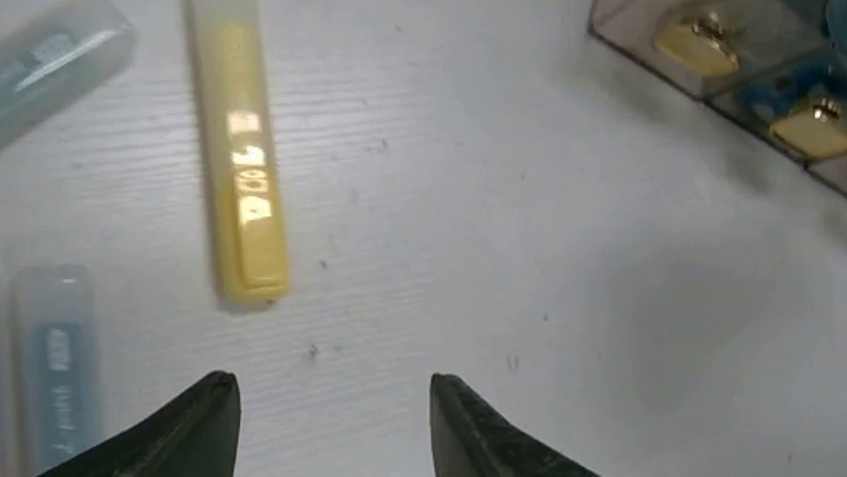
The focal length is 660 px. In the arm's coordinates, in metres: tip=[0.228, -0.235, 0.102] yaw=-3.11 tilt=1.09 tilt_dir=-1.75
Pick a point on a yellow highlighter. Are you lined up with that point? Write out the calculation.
Yellow highlighter: pixel (247, 215)
Going straight down, the gripper lands at: (242, 398)
Gap right in the image ~ -0.003 m
Gap up in the image ~ 0.062 m
Image right, in the arm's axes = (cos(yaw), sin(yaw)) = (cos(-3.11), sin(-3.11)) = (-1.000, -0.032)
Image up, in the arm's axes = (-sin(yaw), cos(yaw)) = (0.032, -1.000)
Move = gap right * image right + gap up * image up = -0.003 * (-1.000, -0.032) + 0.062 * (0.032, -1.000) = (0.005, -0.062) m
New position = tip + move = (0.228, -0.235) + (0.005, -0.062) = (0.233, -0.297) m
Distance to move = sqrt(0.005**2 + (-0.062)**2) = 0.062 m
Lined up (within 0.02 m)? 0.062 >= 0.02, so no
